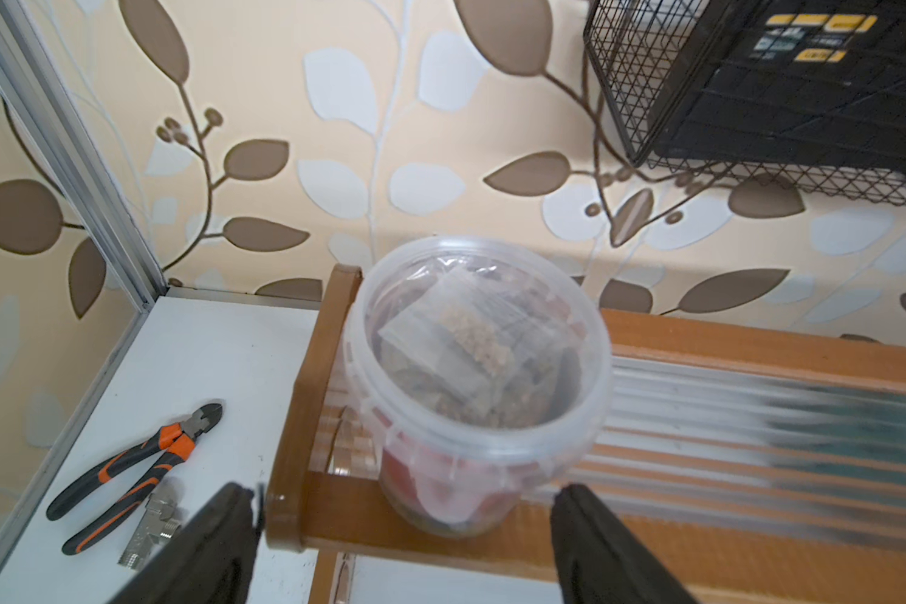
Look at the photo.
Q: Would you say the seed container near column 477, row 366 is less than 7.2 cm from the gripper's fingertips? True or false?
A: True
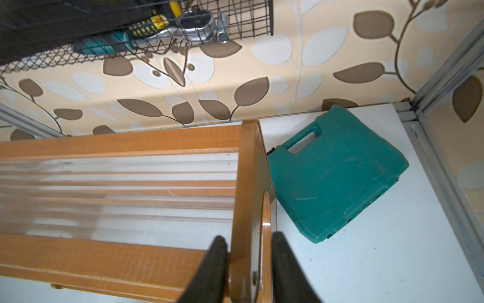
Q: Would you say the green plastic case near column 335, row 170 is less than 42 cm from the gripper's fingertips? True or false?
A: True
